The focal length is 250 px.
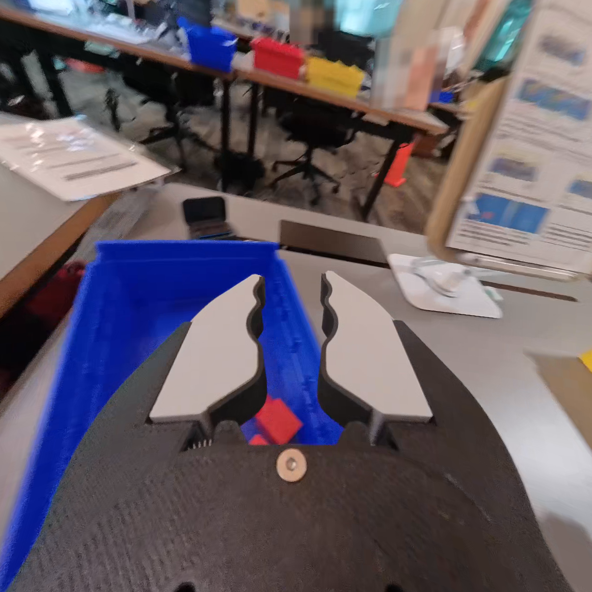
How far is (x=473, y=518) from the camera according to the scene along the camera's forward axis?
0.043 metres

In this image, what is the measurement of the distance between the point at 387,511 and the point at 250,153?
212.7cm

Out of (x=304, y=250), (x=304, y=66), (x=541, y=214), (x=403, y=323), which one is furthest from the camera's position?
(x=304, y=66)

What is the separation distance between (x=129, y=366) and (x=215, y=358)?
28.1 centimetres

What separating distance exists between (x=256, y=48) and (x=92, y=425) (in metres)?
1.770

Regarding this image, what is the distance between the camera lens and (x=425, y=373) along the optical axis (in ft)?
0.242

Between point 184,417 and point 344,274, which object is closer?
point 184,417

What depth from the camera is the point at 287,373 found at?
1.028 feet

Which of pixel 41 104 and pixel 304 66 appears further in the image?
pixel 41 104

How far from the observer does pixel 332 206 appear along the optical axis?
2.173 meters

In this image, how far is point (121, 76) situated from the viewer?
10.025 ft

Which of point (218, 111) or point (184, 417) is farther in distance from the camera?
point (218, 111)

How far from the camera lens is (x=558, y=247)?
0.391 metres

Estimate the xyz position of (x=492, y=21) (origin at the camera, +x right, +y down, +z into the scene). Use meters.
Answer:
(3.874, -5.414, 4.903)

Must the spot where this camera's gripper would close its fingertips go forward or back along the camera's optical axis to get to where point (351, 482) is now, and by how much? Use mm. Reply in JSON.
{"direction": "back", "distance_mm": 97}

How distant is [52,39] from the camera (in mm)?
1186

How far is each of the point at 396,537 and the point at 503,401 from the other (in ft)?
1.572

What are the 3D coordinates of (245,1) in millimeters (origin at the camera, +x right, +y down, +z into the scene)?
(-549, -3233, 2723)

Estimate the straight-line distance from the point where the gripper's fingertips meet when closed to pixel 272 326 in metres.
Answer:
0.230

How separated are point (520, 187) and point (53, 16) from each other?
79.31 inches

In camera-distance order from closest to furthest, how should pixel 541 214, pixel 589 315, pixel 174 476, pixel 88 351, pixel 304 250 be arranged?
pixel 174 476
pixel 88 351
pixel 541 214
pixel 304 250
pixel 589 315

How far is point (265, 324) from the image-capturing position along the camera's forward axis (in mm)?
378

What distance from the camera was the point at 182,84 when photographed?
4.282 ft

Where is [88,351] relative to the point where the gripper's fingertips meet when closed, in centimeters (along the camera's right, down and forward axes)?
(-18.6, 6.0, 8.0)

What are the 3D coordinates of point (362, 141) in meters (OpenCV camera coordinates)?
(1.004, -2.338, 3.771)

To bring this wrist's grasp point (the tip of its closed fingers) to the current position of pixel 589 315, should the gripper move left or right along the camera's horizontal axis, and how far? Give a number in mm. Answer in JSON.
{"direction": "right", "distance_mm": 728}

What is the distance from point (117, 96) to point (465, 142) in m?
1.777
